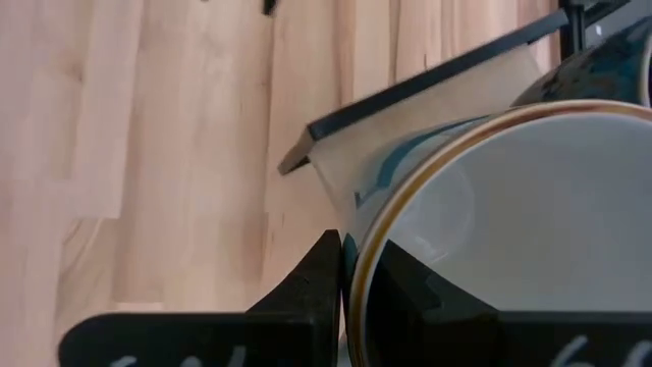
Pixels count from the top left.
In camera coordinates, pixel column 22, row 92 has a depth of 31.4 cm.
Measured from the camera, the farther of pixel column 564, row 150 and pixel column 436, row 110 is pixel column 436, row 110.
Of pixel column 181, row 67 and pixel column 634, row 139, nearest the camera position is pixel column 634, row 139.
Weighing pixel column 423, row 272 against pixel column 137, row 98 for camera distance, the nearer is pixel column 423, row 272.
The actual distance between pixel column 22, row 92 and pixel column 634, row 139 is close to 44.2 cm.
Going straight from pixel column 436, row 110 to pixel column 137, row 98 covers 29.1 cm.
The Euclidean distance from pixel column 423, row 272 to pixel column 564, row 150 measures 6.9 cm.
